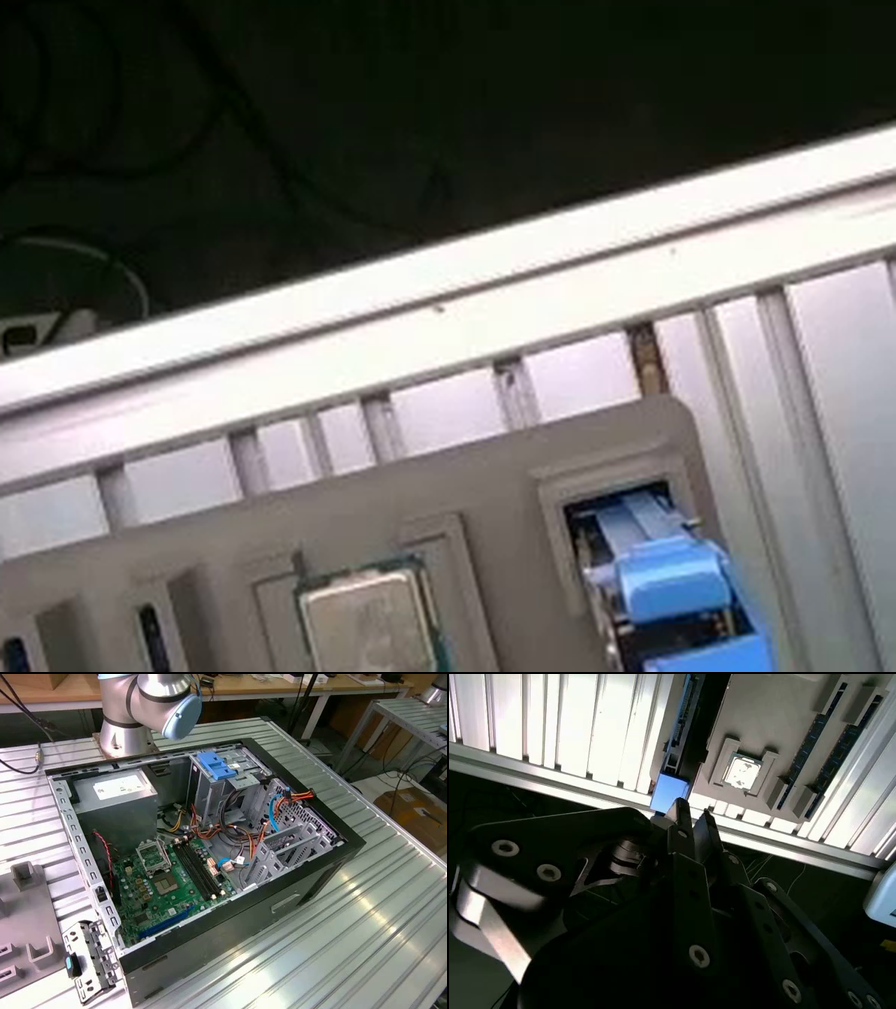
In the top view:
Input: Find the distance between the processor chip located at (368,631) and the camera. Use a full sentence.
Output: In camera coordinates, the processor chip located at (368,631) has a depth of 33.3 centimetres.
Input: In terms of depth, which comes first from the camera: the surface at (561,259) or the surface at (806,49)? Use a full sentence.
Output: Out of the surface at (561,259) and the surface at (806,49), closest to the camera is the surface at (561,259).
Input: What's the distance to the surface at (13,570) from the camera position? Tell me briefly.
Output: The depth at the surface at (13,570) is 35.5 centimetres.
